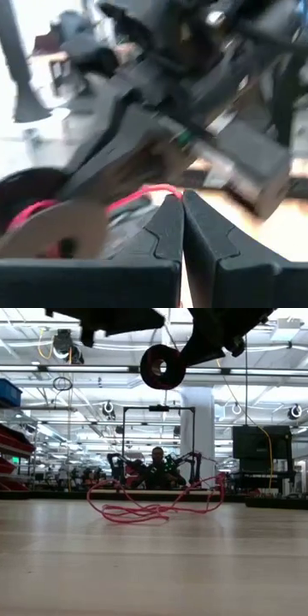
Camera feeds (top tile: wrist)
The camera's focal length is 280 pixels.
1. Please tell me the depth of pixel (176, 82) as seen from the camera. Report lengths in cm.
17.0cm
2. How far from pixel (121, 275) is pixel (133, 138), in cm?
12.8cm
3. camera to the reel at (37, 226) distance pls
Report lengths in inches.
5.7in
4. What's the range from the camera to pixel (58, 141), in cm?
333.0cm
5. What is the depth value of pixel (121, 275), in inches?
1.3in
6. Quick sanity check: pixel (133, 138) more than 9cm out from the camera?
yes
